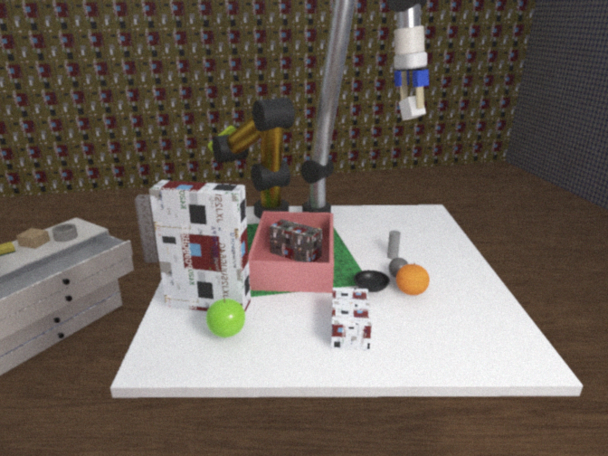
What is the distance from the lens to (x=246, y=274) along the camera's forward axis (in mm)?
1011

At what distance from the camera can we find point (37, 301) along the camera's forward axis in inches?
74.23

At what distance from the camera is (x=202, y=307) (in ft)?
3.361

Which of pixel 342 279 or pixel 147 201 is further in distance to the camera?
pixel 147 201

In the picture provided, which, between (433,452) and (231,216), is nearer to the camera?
(231,216)

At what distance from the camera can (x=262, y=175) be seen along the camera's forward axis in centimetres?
141.6

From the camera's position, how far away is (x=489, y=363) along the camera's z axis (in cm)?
89.2

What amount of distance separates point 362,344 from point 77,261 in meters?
1.738

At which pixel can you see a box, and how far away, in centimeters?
[350,319], 90.7 centimeters

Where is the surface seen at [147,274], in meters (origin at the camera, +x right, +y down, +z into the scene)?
(-0.937, 0.280, 2.792)

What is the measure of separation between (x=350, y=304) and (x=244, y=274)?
231 mm

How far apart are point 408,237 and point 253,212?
502 mm

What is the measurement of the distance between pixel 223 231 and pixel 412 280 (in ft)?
1.425

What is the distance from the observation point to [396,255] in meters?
1.250

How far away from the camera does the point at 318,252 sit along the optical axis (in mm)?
1232

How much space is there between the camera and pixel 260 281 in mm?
1097

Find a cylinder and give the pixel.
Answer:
[394,244]

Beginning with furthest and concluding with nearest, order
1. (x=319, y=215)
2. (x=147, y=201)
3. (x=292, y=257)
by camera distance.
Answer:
(x=147, y=201)
(x=319, y=215)
(x=292, y=257)

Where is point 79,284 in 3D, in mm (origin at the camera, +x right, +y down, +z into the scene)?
(-995, 250, 2048)
